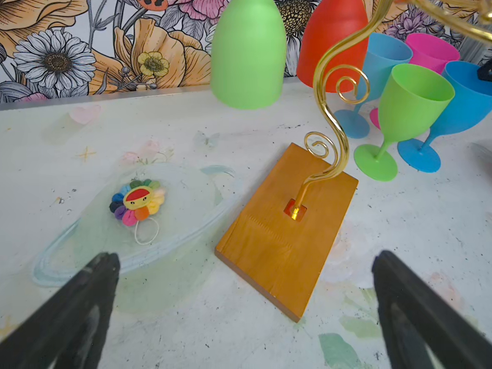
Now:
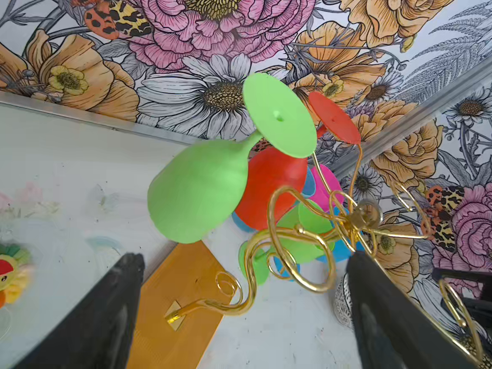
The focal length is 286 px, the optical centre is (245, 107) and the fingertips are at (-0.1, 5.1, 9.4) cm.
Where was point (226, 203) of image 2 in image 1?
[266, 40]
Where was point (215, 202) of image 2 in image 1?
[255, 41]
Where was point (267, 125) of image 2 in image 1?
out of view
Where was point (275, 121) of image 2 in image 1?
out of view
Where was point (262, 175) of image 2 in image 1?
[317, 31]
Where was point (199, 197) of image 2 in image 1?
[240, 44]
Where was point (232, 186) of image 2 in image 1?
[262, 19]
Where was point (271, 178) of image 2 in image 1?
[326, 29]
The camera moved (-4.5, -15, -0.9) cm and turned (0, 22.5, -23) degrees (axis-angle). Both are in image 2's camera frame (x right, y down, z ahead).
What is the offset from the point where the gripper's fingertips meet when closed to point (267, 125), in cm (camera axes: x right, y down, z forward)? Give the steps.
Same point in image 1: out of view, so can't triangulate
Depth by eye ~ 20.8 cm
Right of the camera = (x - centre x) * depth / focal length = (267 - 245) * 20.8 / 286 = 1.6 cm
Down from the camera = (y - centre y) * depth / focal length = (125 - 107) * 20.8 / 286 = 1.3 cm
From the fingertips = (right, down, depth) - fingertips = (1.6, 1.3, 20.8) - (-0.1, 5.1, 9.4) = (1.7, -3.8, 11.4) cm
Between the fingers? no
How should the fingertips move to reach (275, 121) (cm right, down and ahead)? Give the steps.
Same point in image 1: out of view, so can't triangulate
Depth by eye ~ 21.8 cm
Right of the camera = (x - centre x) * depth / focal length = (275 - 245) * 21.8 / 286 = 2.3 cm
Down from the camera = (y - centre y) * depth / focal length = (121 - 107) * 21.8 / 286 = 1.1 cm
From the fingertips = (right, down, depth) - fingertips = (2.3, 1.1, 21.8) - (-0.1, 5.1, 9.4) = (2.4, -4.0, 12.4) cm
Between the fingers? no
